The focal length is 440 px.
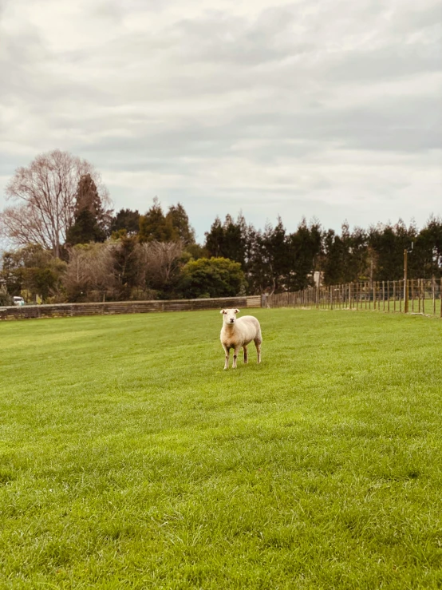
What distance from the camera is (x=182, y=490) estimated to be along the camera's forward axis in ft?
12.2

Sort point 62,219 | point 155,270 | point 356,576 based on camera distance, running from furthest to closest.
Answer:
1. point 62,219
2. point 155,270
3. point 356,576

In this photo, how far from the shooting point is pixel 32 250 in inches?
1866

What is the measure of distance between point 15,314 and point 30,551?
34087 mm

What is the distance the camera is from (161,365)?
34.3ft

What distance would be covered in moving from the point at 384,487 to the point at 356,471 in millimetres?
332

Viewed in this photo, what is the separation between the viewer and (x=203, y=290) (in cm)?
4431

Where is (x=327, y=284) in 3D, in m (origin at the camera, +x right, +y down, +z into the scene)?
(12.07, -1.18, 50.16)

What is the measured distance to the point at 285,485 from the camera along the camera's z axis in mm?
3637

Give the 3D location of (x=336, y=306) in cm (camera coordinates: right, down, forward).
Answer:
(790, 82, 3031)

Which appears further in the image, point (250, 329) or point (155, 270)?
point (155, 270)

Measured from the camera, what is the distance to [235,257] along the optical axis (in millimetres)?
51531

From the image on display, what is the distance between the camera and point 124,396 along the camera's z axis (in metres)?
7.51

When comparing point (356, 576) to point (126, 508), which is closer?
point (356, 576)

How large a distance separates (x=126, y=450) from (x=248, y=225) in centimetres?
4926

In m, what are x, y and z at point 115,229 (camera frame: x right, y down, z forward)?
(-15.87, -9.82, 66.44)

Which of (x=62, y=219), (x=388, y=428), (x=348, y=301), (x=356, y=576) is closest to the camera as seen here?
(x=356, y=576)

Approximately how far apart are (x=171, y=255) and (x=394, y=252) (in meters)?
24.3

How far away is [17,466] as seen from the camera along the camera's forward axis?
4469mm

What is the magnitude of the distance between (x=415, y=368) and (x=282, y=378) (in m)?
2.21

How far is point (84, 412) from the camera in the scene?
6.55 m

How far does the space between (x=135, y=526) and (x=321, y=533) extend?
1312 mm

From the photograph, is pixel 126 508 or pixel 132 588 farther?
pixel 126 508
